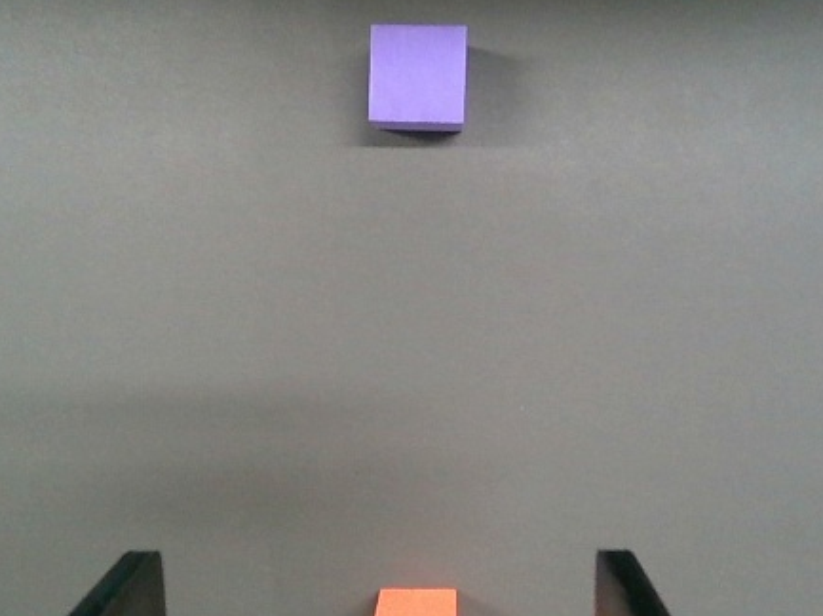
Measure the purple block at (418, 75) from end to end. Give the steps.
Physical size ~ 6.4 cm
Edge pixels: (418, 25), (418, 130)
Apparent size = 130 - 25 = 105 px
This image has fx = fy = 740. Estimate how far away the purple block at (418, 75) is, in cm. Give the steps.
Depth = focal length * physical size / apparent size = 740 * 6.4 / 105 = 45.1 cm
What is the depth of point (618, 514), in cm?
56.0
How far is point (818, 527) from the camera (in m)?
0.552
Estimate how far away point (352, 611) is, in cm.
58.6
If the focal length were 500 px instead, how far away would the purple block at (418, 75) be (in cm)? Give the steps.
Depth = focal length * physical size / apparent size = 500 * 6.4 / 105 = 30.5 cm
